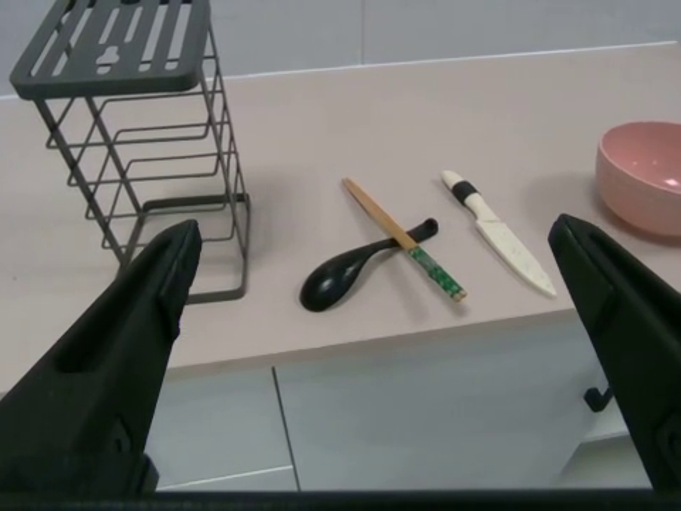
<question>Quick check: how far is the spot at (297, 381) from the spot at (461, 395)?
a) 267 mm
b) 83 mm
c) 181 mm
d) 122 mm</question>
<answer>c) 181 mm</answer>
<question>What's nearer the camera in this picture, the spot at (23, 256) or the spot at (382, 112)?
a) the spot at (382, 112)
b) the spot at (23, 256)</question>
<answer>b) the spot at (23, 256)</answer>
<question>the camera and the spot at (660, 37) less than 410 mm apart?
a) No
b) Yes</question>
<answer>a) No</answer>
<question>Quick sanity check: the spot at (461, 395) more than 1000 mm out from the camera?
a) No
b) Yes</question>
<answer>a) No</answer>
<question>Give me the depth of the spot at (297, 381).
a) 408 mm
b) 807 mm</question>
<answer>a) 408 mm</answer>
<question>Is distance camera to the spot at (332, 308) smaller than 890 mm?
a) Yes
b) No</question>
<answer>a) Yes</answer>
